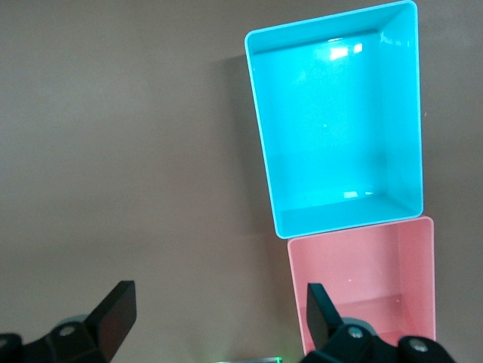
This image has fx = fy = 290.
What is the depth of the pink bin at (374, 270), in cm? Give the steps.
Actual size ~ 25.8 cm
Edge pixels: (296, 296), (433, 277)
Size in pixels = sqrt((433 - 296)**2 + (296 - 277)**2) = 138 px
Depth = focal length * actual size / size in pixels = 290 * 25.8 / 138 = 54.2 cm
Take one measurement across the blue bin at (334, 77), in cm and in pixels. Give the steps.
Actual size ~ 31.3 cm
Edge pixels: (329, 16), (363, 225)
Size in pixels = sqrt((363 - 329)**2 + (225 - 16)**2) = 212 px
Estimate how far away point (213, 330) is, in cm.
64.1
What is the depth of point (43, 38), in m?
0.505
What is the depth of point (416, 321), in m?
0.578
